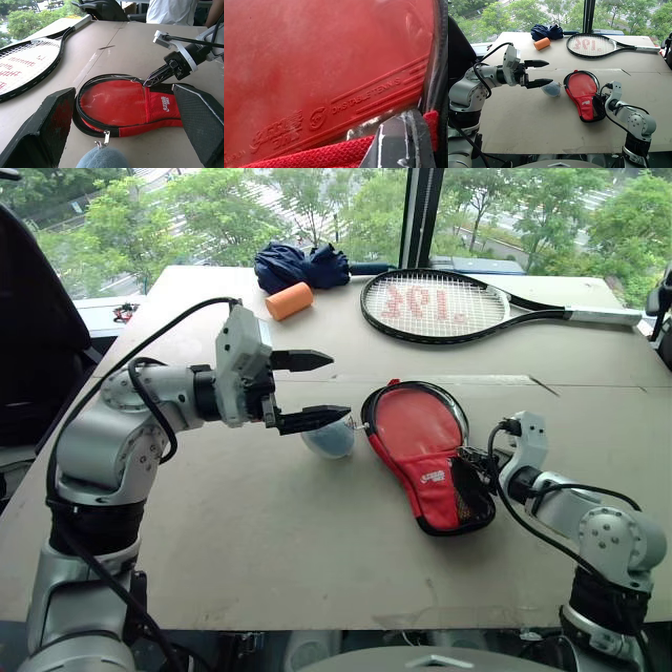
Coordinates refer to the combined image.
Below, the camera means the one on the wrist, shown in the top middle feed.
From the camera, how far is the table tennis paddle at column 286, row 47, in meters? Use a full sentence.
Seen from the camera, the table tennis paddle at column 286, row 47 lies at a depth of 0.135 m.

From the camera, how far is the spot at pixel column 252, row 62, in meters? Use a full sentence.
Seen from the camera, the spot at pixel column 252, row 62 lies at a depth of 0.144 m.

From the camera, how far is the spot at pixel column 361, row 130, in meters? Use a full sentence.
Seen from the camera, the spot at pixel column 361, row 130 lies at a depth of 0.102 m.

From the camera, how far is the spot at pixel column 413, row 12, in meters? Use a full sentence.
Seen from the camera, the spot at pixel column 413, row 12 lies at a depth of 0.103 m.

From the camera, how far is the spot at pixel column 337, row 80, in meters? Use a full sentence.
Seen from the camera, the spot at pixel column 337, row 80 lies at a depth of 0.114 m.

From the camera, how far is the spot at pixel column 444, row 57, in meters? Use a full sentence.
Seen from the camera, the spot at pixel column 444, row 57 lies at a depth of 0.086 m.

